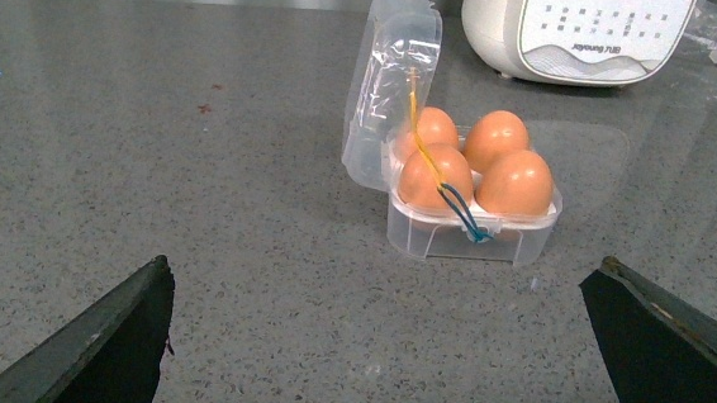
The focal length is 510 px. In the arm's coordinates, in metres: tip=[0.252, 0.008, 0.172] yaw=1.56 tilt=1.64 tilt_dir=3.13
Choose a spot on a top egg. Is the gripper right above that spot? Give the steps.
Top egg: at (499, 134)
Where the gripper would land: below the picture
Gap right in the picture ≈ 0.097 m
Gap up in the picture ≈ 0.211 m
Picture right, in the arm's axes = (cos(yaw), sin(yaw)) = (cos(1.56), sin(1.56)) = (0.011, 1.000)
Picture up, in the arm's axes = (-sin(yaw), cos(yaw)) = (-1.000, 0.011)
Move = gap right × picture right + gap up × picture up = 0.097 × (0.011, 1.000) + 0.211 × (-1.000, 0.011) = (-0.210, 0.099) m
New position = tip + move = (0.252, 0.008) + (-0.210, 0.099) = (0.042, 0.107) m
Length of the move = √((-0.210)² + 0.099²) = 0.232 m
Lined up (within 0.02 m)? 0.232 ≥ 0.02, so no
